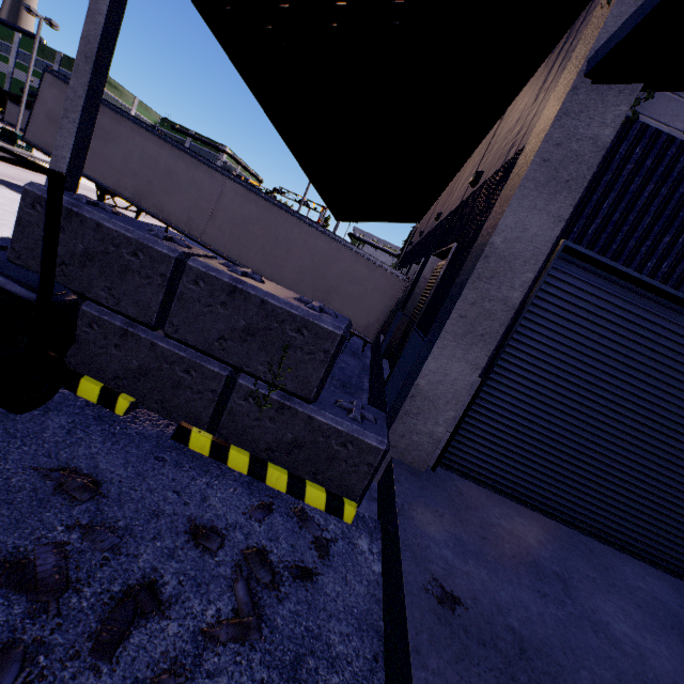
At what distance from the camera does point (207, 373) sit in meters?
3.95

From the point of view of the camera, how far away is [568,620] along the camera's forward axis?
3217mm

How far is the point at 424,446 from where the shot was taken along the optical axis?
4711 mm

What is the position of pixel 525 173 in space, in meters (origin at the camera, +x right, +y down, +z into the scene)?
(2.14, -1.97, 4.00)

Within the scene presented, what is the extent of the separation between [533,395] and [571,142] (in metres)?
3.17

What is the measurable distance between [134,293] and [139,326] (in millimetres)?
390

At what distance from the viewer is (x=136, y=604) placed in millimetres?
2193

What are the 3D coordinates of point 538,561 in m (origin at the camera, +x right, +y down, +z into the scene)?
(2.25, 2.52, 3.92)

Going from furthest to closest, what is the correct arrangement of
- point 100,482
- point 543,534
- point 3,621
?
point 543,534 → point 100,482 → point 3,621

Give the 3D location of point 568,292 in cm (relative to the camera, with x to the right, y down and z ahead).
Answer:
(300, -66, 454)

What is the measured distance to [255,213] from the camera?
1254 cm

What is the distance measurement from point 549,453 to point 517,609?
2.49m

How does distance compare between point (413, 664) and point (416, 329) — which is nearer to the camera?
point (413, 664)

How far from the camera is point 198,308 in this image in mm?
3824

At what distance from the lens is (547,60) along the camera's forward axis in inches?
265

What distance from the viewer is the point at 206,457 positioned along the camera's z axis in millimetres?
3732

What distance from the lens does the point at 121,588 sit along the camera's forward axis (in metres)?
2.24

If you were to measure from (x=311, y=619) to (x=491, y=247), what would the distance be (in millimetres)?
4161

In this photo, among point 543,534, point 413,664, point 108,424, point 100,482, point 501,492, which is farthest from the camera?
point 501,492

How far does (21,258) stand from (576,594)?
7.18 metres

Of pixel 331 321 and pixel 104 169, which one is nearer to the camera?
pixel 331 321

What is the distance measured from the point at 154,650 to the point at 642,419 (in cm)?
598

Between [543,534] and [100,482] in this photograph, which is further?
[543,534]
